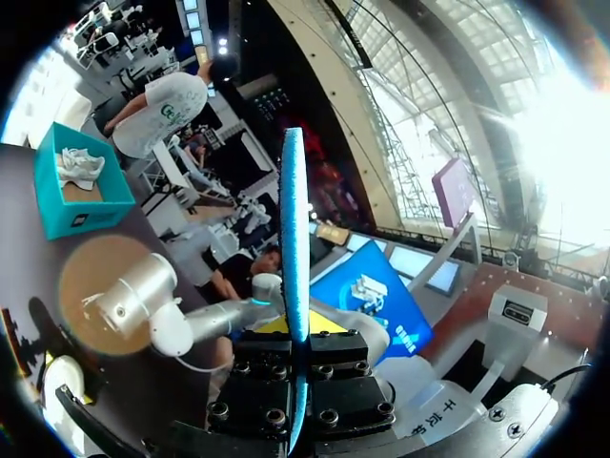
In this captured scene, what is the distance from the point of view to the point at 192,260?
2.794 meters

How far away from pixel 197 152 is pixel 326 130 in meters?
3.429

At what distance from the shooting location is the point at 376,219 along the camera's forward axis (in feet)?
17.945

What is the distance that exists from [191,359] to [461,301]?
9.025ft

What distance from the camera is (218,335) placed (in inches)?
18.17

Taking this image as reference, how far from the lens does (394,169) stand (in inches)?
189.55

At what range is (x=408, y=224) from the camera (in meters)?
4.878

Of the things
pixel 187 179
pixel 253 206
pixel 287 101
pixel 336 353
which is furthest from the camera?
pixel 287 101

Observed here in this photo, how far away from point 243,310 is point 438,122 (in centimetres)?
468.1

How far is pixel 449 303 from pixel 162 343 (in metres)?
2.838

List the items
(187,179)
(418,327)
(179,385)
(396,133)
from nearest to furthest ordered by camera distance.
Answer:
(179,385) < (418,327) < (187,179) < (396,133)

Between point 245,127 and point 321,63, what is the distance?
8.866 ft

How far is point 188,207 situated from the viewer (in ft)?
7.742

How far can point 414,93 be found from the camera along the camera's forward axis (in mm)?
3133

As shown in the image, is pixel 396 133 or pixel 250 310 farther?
pixel 396 133

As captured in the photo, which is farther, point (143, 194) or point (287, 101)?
point (287, 101)

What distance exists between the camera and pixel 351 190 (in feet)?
18.322

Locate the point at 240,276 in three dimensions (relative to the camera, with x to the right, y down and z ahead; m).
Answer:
(-0.515, 0.349, 1.587)

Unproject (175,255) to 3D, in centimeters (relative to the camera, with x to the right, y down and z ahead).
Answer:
(-174.6, 29.3, 236.6)

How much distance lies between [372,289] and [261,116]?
5.305 m

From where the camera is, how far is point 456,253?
2.717 metres

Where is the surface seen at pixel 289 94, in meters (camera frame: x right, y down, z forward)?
(-0.392, -3.937, 4.740)

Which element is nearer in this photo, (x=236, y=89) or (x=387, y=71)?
(x=387, y=71)
